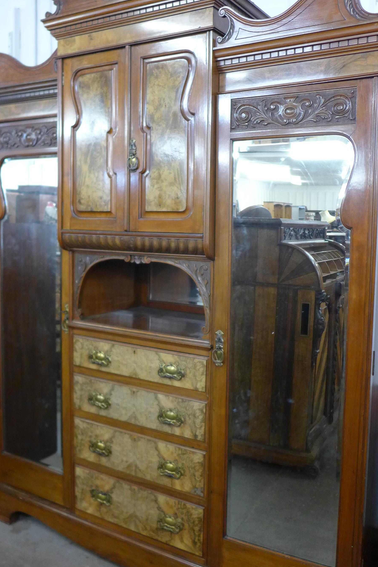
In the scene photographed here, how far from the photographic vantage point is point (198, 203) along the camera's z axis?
6.56 feet

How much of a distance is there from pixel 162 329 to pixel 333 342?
72cm

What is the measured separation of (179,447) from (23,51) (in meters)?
2.66

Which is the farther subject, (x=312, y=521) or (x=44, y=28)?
(x=44, y=28)

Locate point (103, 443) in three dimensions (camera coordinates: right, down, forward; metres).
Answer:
(-0.37, 0.70, 2.38)

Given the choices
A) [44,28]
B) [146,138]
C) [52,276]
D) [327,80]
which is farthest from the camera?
[44,28]

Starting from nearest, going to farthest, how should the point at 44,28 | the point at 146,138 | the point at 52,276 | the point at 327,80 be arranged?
the point at 327,80 → the point at 146,138 → the point at 52,276 → the point at 44,28

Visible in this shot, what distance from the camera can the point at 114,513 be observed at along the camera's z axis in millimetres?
2377

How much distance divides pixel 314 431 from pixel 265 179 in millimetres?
909

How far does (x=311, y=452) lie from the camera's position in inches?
77.3

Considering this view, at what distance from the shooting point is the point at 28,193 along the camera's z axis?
266 centimetres

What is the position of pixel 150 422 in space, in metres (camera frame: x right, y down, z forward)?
(-0.16, 0.57, 2.24)

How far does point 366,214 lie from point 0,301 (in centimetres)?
183

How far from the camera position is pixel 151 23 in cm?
204

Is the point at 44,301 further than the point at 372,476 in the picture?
Yes

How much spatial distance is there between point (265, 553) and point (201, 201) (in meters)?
1.32

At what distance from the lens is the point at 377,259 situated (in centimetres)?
177

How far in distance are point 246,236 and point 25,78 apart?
1331mm

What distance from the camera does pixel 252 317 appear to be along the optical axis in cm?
203

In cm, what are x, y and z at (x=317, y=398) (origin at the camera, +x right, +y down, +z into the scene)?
(45, 41, 193)

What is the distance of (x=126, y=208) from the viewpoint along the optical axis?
2.16 meters

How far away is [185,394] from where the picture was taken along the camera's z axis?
2.15 meters

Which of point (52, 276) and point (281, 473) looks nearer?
point (281, 473)
